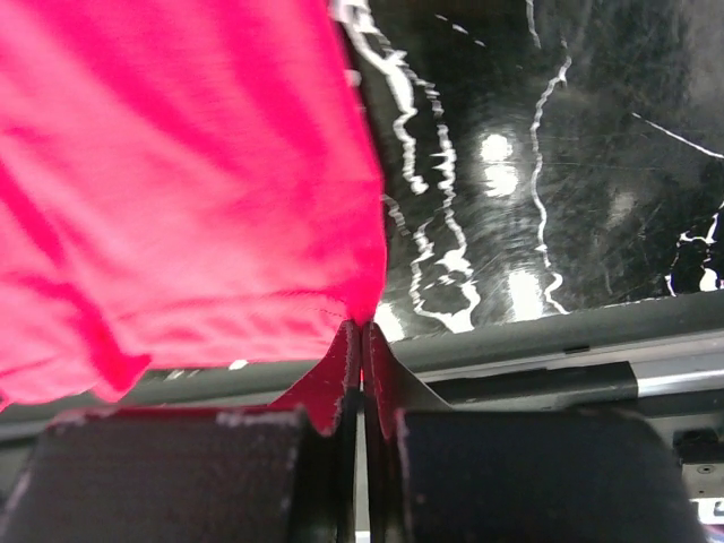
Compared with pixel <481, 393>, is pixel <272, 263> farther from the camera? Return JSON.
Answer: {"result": false}
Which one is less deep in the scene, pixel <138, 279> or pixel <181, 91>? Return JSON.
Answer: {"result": "pixel <181, 91>"}
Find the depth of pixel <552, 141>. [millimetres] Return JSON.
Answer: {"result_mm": 126}
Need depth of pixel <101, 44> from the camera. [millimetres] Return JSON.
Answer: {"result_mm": 123}
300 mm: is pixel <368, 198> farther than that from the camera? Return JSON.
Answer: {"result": false}
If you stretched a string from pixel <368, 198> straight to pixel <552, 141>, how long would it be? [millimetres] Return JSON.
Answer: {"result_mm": 57}
